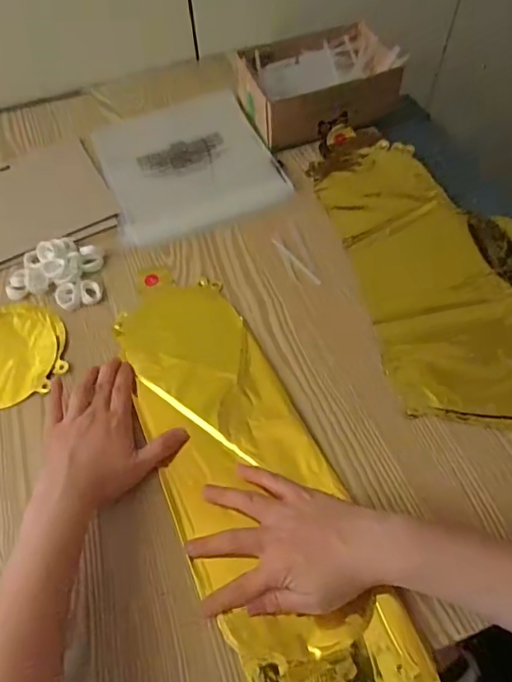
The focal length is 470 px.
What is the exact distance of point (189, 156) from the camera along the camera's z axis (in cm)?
63.1

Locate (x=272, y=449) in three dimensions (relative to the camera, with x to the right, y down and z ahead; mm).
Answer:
(14, 96, 420)

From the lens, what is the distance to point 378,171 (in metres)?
0.61

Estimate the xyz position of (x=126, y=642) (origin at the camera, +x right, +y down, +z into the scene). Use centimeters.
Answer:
(-9.8, 22.8, 35.2)

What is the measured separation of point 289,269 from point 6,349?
0.31m

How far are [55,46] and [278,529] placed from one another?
68.6cm

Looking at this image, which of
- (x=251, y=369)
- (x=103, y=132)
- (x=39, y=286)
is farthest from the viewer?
(x=103, y=132)

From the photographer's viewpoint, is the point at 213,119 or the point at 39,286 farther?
the point at 213,119

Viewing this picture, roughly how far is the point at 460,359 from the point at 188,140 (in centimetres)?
44.8

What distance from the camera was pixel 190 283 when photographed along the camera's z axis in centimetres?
52.2

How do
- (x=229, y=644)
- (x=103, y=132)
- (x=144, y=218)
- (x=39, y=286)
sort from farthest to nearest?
(x=103, y=132)
(x=144, y=218)
(x=39, y=286)
(x=229, y=644)

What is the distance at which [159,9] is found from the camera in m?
0.69

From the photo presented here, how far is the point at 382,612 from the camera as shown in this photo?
14.05 inches

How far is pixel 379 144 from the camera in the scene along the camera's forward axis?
0.62 m

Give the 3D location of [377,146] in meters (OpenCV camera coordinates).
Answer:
(0.157, -0.253, 0.624)

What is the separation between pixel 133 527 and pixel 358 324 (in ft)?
0.94

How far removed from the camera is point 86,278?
1.716ft

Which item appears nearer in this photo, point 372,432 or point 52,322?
point 372,432

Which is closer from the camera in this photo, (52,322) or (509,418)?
(509,418)

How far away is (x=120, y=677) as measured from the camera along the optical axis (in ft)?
1.11

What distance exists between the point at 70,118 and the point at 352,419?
1.892 ft

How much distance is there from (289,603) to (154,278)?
1.136ft

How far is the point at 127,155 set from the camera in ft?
2.08
